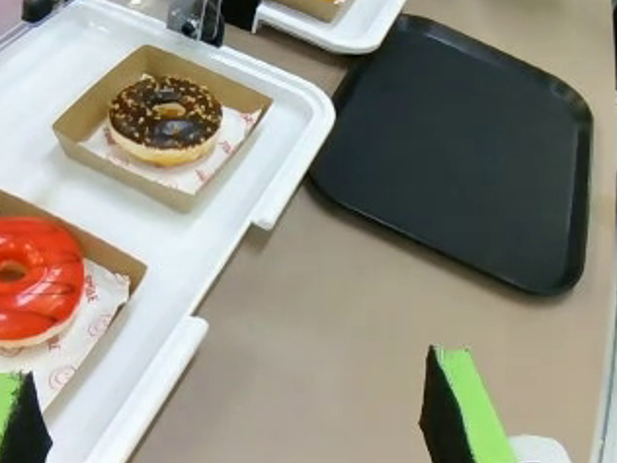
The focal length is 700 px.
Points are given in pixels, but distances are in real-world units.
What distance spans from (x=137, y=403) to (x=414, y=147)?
0.362 m

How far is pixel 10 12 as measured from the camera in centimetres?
33.4

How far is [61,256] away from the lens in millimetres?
420

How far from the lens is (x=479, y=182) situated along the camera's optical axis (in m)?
0.628

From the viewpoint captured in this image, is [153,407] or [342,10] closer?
[153,407]

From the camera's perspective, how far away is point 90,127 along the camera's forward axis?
53.8cm

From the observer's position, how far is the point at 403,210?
1.910ft

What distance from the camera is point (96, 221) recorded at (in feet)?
1.613

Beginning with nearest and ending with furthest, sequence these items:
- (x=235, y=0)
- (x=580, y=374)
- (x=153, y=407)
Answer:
(x=153, y=407) → (x=580, y=374) → (x=235, y=0)

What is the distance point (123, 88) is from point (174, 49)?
0.072 metres

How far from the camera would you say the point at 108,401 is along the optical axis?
1.336 ft

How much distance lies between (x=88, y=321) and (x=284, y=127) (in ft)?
0.836

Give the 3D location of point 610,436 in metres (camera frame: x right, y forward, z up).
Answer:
(0.303, 0.642, -0.203)

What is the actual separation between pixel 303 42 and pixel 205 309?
1.154ft

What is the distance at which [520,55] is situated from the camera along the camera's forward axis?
80.9cm

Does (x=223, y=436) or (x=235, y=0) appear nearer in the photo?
(x=223, y=436)

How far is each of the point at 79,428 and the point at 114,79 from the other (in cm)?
30.0

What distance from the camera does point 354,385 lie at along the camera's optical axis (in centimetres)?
46.5

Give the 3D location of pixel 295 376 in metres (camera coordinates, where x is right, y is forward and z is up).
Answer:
(-0.007, 0.459, -0.095)

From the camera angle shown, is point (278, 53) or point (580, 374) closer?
point (580, 374)

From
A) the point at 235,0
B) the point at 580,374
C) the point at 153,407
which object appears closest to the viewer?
the point at 153,407

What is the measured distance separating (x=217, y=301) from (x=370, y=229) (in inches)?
5.75

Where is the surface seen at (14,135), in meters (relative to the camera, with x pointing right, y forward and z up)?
(-0.236, 0.529, 0.076)
